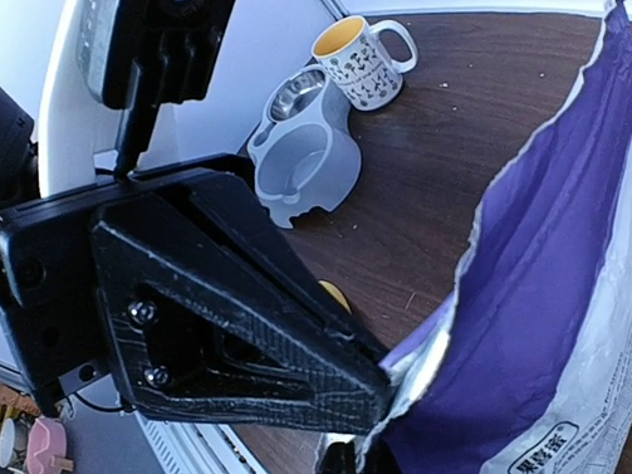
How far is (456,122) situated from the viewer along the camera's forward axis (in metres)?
0.50

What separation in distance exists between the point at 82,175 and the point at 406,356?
0.10 metres

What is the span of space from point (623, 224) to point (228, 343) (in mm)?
105

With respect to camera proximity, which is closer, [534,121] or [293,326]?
[293,326]

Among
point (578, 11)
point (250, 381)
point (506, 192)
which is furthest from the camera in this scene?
point (578, 11)

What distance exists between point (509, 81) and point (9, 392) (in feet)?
3.36

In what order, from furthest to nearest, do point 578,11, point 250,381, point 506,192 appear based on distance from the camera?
point 578,11
point 250,381
point 506,192

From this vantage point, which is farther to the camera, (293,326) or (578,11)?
(578,11)

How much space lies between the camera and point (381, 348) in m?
0.09

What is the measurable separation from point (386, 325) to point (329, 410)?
1.131ft

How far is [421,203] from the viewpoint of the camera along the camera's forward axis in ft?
1.55

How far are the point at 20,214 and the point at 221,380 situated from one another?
2.70 inches

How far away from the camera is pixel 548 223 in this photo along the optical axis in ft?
0.24

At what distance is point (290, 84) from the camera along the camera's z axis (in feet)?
2.30

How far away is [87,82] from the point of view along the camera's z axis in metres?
0.10

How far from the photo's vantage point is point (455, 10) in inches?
24.66

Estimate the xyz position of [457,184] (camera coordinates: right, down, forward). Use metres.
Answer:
(0.157, -0.059, 0.453)

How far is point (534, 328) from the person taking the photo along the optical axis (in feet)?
0.25

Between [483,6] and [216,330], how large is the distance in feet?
2.28

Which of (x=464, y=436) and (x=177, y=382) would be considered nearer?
(x=464, y=436)

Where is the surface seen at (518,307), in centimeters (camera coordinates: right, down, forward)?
(3.8, 1.4, 7.4)

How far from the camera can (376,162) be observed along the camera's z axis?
0.55 meters

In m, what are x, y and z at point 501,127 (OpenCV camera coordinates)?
(0.215, -0.128, 0.452)
